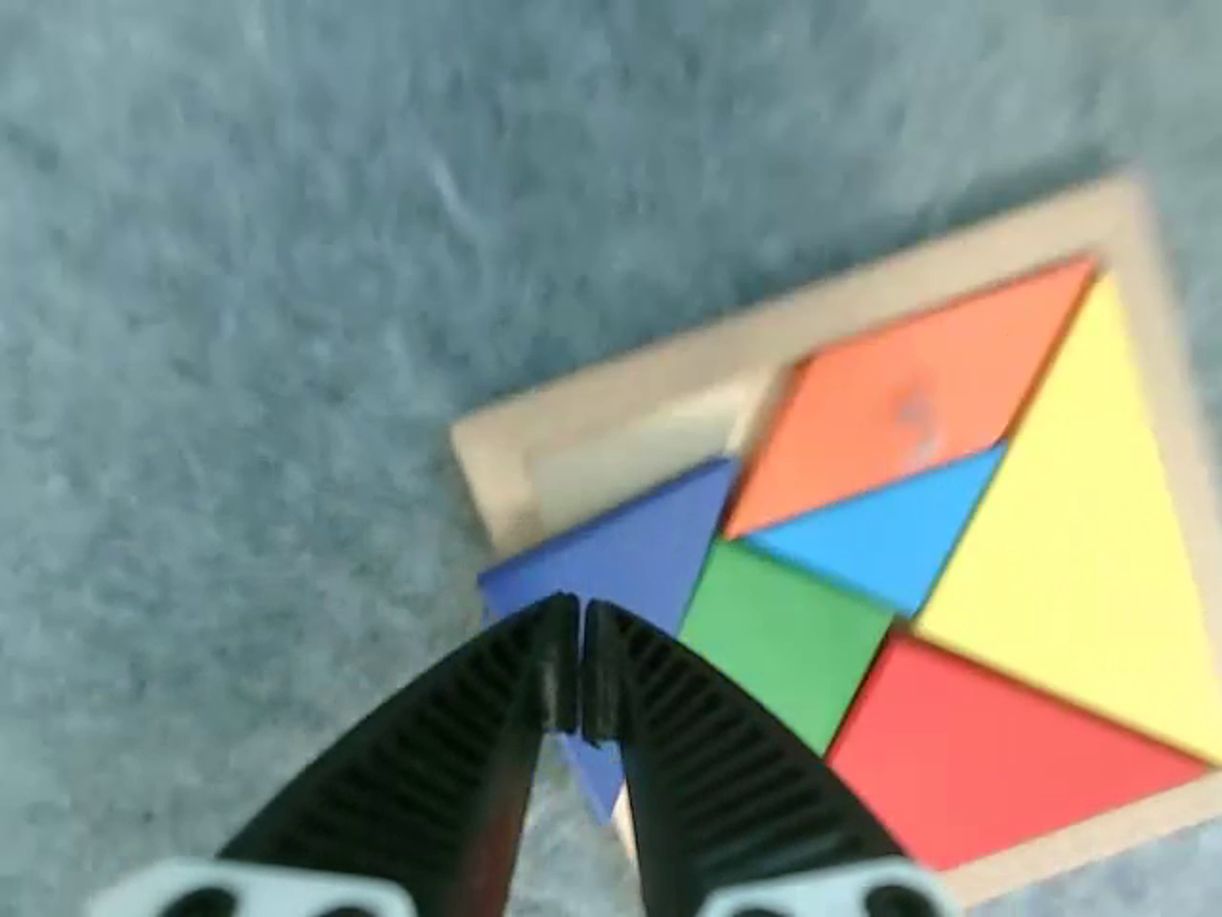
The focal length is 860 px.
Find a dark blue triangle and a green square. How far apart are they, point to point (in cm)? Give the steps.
Dark blue triangle: pixel (638, 554), depth ≈ 14.6 cm
Green square: pixel (781, 640), depth ≈ 15.0 cm
Difference in the image plane ≈ 2.9 cm
Depth difference = 15.0 − 14.6 = 0.4 cm
Straight-line distance = √(difference in the image plane² + depth difference²) = √(2.9² + 0.4²) = 2.9 cm
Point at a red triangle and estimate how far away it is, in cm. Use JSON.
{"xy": [995, 755], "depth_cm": 15.8}
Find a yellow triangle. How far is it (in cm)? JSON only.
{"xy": [1081, 554], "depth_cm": 15.1}
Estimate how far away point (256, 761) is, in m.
0.16
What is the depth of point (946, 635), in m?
0.15
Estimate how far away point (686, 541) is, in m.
0.15
